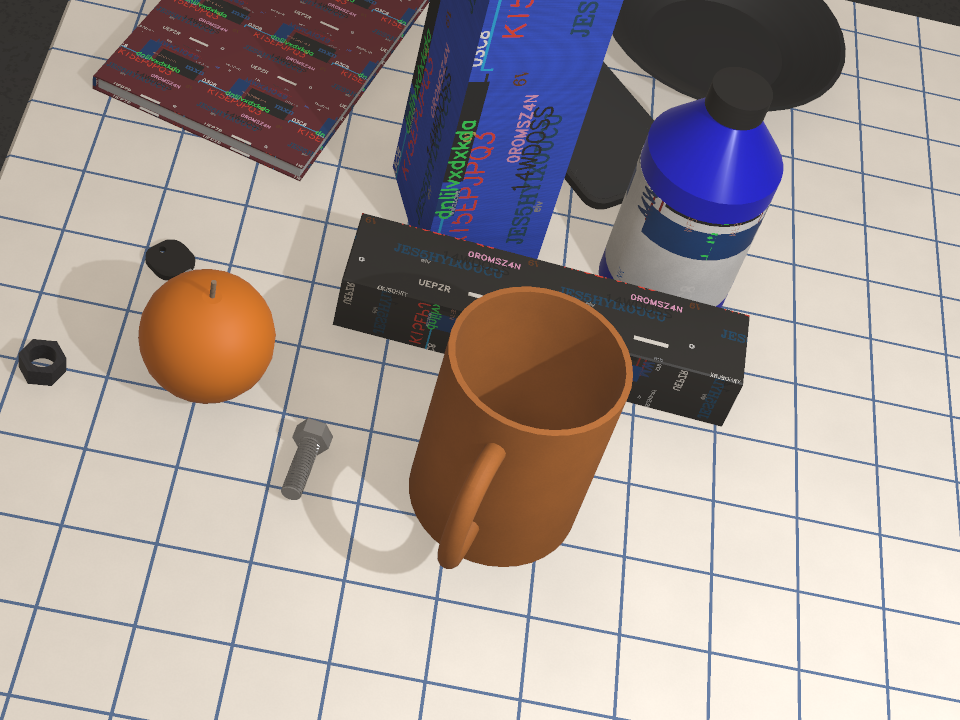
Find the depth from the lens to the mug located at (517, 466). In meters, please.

0.758 metres

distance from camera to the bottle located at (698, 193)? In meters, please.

0.854 metres

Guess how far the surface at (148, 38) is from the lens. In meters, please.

0.977 metres

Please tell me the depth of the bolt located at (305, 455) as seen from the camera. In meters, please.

0.823 metres

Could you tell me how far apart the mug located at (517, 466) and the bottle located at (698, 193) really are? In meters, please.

0.182 metres

